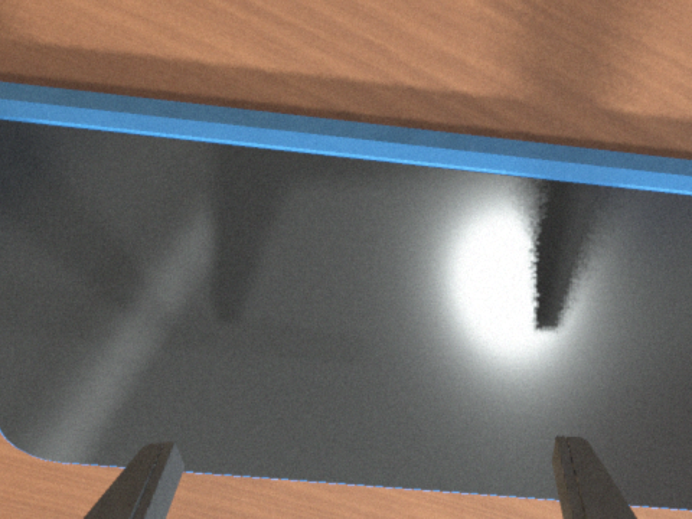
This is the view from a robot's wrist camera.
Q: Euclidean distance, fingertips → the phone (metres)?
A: About 0.023 m.
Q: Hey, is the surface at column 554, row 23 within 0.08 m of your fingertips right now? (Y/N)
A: Y.
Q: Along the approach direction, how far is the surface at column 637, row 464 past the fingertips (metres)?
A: About 0.015 m.
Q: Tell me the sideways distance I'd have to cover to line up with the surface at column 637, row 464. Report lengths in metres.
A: Right 0.050 m.
